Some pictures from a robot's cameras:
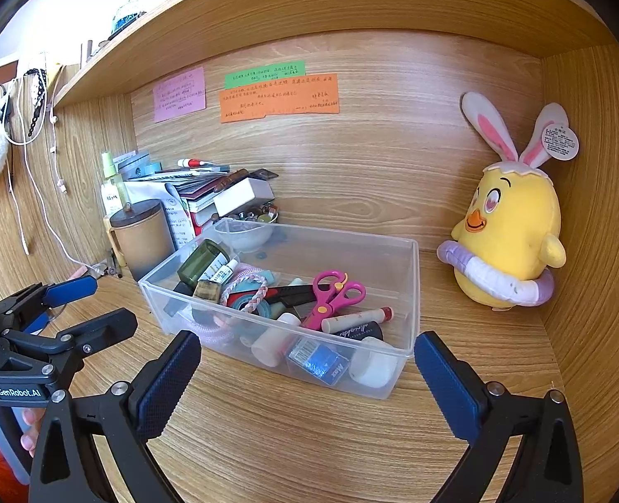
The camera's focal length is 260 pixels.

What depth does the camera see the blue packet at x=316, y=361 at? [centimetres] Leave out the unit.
18.0
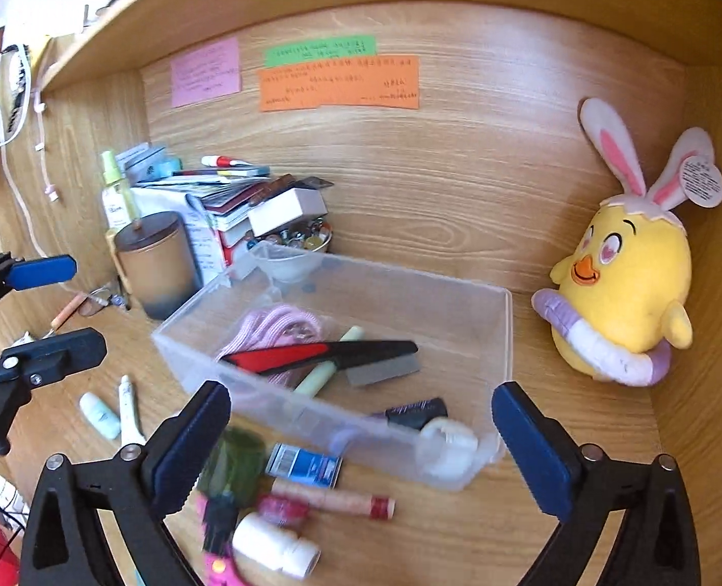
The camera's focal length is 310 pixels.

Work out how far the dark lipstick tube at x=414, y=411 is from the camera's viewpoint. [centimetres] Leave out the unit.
21.3
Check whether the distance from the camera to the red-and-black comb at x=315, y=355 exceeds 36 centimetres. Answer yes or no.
no
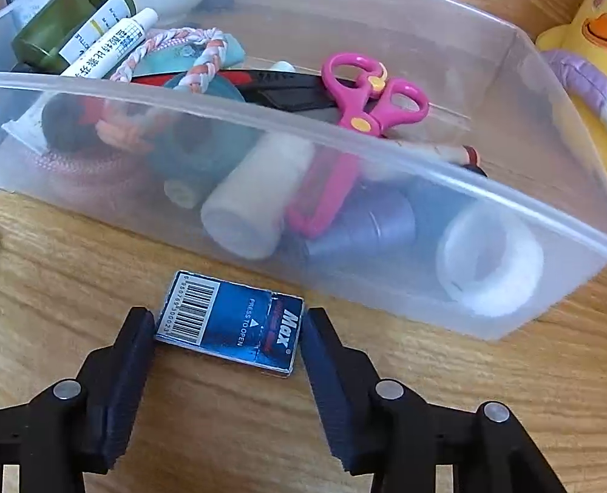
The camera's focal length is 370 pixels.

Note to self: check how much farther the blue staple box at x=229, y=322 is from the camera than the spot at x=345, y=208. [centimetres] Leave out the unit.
2.3
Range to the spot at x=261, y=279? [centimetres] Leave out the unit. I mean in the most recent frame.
14.0
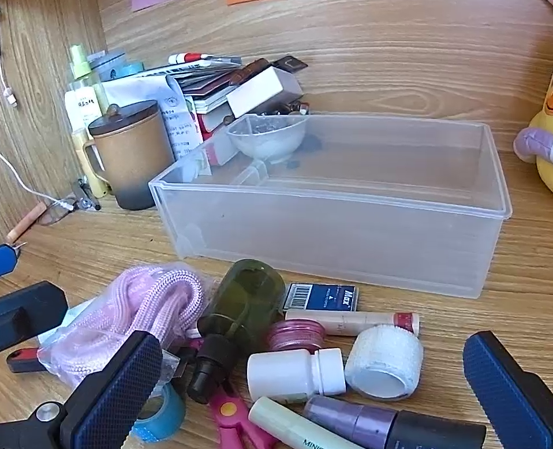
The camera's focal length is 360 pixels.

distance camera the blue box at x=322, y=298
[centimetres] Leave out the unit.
23.6
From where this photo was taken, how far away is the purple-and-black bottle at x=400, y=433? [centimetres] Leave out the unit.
13.1
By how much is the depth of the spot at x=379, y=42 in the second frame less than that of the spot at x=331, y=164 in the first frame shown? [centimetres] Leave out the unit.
11.6
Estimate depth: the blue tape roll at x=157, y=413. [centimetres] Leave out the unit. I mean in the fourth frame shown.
16.8
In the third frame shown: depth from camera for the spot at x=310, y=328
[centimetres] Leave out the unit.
11.3
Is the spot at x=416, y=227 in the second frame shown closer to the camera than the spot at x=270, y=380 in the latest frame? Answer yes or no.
no
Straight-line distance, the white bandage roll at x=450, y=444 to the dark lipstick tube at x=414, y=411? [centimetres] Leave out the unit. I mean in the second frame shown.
6.7
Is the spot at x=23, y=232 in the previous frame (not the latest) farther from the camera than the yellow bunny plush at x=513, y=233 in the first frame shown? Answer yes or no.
no
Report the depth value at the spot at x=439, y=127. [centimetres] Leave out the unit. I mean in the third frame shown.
21.4
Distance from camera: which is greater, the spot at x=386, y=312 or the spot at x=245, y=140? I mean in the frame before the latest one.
spot at x=386, y=312
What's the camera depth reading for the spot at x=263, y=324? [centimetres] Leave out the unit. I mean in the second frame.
29.4
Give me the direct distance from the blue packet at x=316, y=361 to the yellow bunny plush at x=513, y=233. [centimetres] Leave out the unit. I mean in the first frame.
22.6
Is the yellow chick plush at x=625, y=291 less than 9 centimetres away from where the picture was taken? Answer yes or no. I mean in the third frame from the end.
no
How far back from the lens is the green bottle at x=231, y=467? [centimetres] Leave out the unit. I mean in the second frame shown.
16.7
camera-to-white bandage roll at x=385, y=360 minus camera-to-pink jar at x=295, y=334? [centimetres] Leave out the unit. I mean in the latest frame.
-3.8
